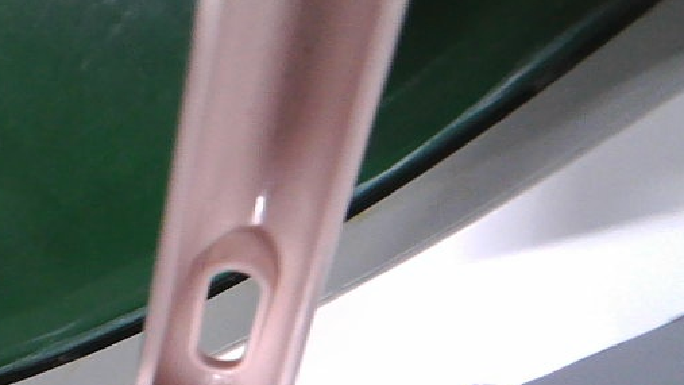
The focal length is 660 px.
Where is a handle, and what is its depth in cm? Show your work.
Pixel: (292, 47)
Edge pixels: (171, 190), (337, 238)
Span in the image = √((337 − 171)² + (238 − 190)²) = 173 px
Actual span ≈ 3.1 cm
Distance = focal length × actual span ÷ span in the image = 660 × 3.1 ÷ 173 = 11.8 cm
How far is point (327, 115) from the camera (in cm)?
11.2
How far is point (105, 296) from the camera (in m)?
0.254
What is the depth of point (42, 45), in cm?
18.8
